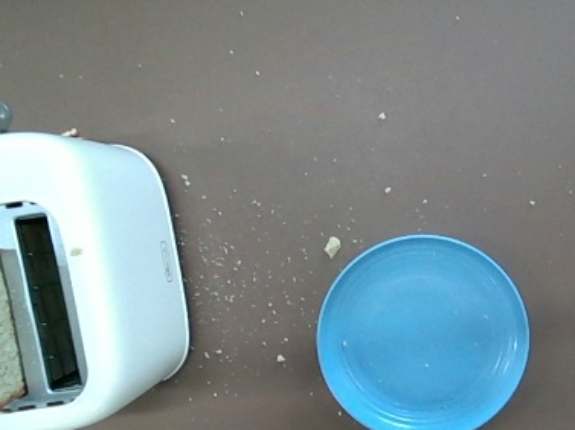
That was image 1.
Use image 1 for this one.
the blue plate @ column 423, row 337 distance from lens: 55.0 cm
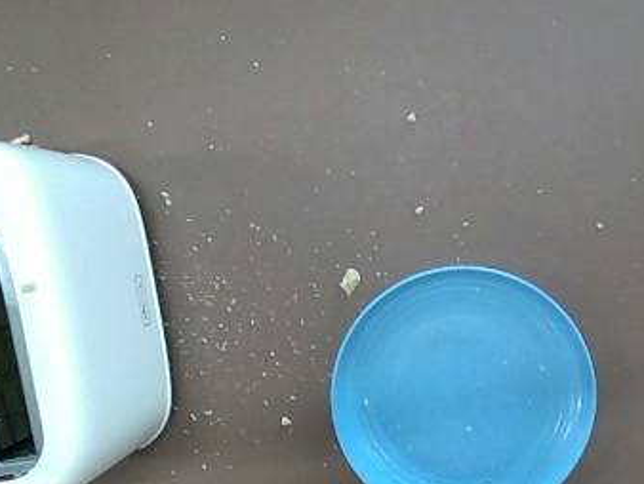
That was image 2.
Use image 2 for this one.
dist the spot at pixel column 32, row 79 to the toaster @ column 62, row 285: 22.9 cm
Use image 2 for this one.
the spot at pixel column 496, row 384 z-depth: 54.9 cm
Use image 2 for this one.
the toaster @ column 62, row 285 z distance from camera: 44.2 cm
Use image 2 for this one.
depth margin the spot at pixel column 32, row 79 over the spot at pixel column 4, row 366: 15.1 cm
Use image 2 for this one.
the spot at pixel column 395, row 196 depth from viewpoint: 56.5 cm
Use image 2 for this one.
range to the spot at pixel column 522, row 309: 54.0 cm
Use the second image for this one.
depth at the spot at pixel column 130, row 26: 59.1 cm
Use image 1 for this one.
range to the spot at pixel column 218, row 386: 59.0 cm
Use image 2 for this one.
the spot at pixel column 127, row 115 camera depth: 59.2 cm
